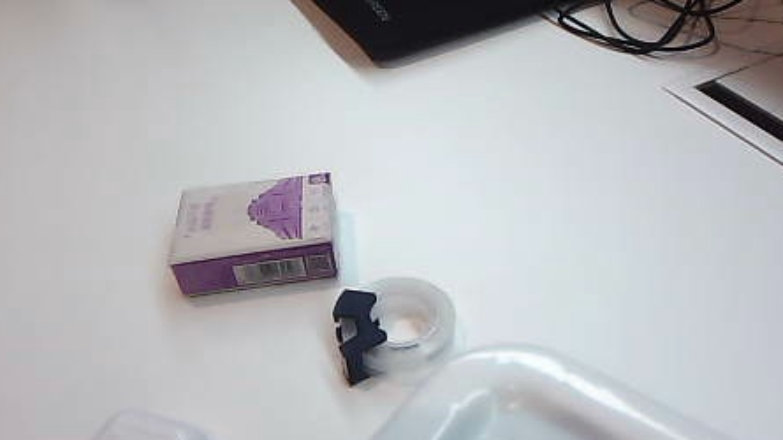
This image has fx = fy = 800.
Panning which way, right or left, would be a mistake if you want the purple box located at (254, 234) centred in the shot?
Right.
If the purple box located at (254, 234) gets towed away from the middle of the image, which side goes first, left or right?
Left.
